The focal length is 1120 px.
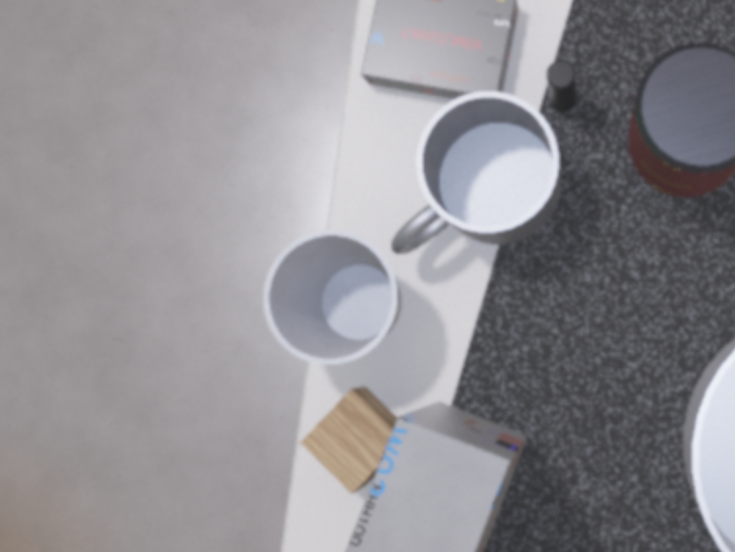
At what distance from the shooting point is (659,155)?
601 mm

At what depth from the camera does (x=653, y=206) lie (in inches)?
27.75

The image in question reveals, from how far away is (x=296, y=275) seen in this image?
690mm

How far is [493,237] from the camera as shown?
2.221ft

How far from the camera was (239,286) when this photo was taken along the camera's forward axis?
1.481m

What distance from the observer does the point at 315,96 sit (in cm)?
147.7

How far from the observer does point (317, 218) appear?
4.812 ft

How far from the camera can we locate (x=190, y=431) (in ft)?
4.858

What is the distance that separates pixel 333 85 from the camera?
1.474 m
